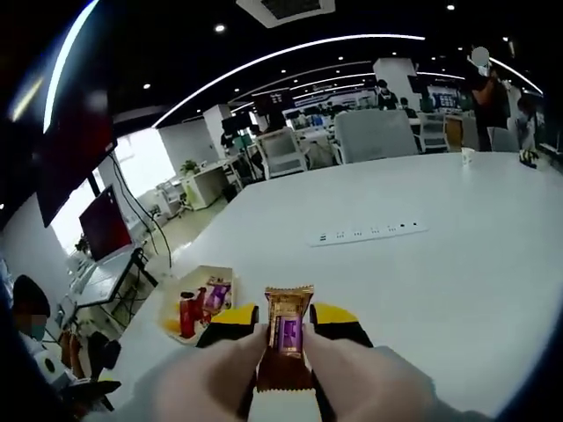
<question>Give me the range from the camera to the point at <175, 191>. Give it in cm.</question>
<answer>388.5 centimeters</answer>
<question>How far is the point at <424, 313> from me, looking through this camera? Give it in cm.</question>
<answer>19.2 centimeters</answer>
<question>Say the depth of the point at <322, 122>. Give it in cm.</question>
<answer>538.2 centimeters</answer>
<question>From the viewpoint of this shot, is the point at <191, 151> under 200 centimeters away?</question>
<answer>no</answer>
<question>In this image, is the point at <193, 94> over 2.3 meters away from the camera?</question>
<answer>yes</answer>
